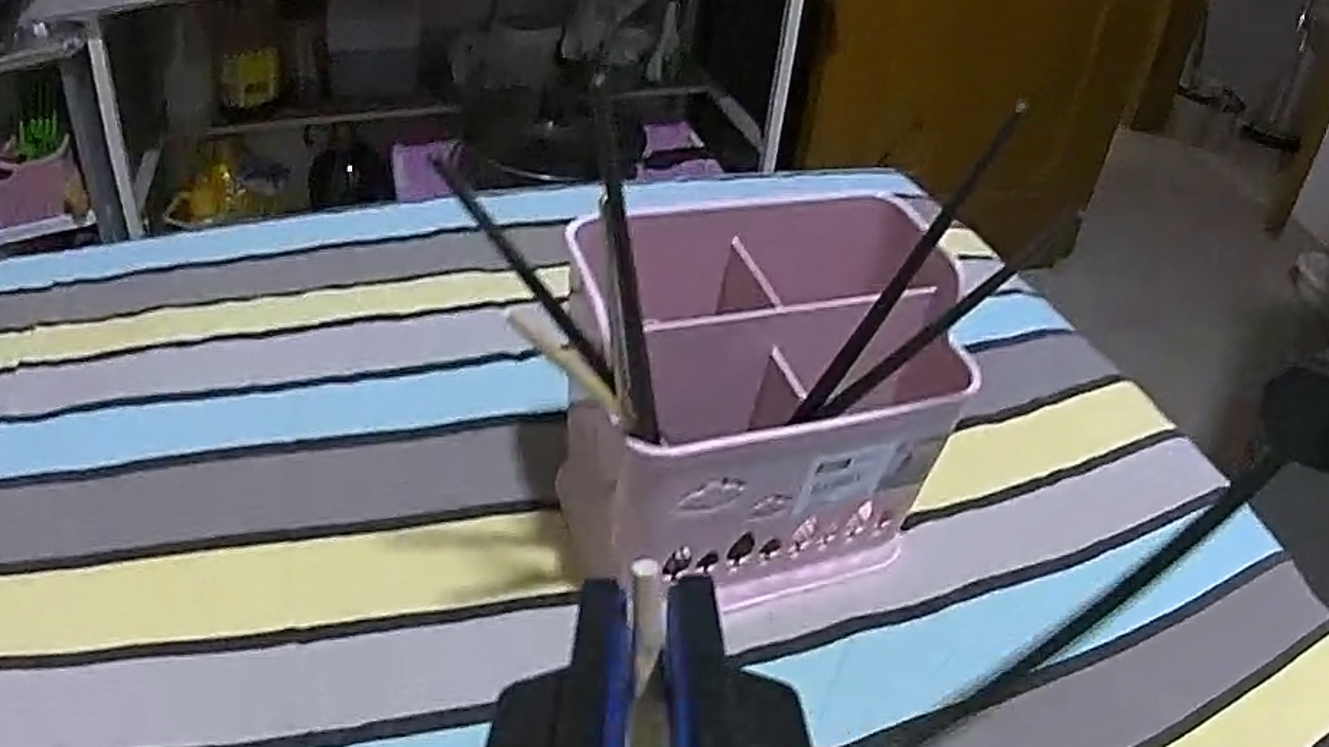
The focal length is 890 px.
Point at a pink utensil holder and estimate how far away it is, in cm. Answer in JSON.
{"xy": [745, 501], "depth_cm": 32.3}
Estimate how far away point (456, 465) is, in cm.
40.9
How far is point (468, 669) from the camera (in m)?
0.33
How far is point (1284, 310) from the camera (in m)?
2.00
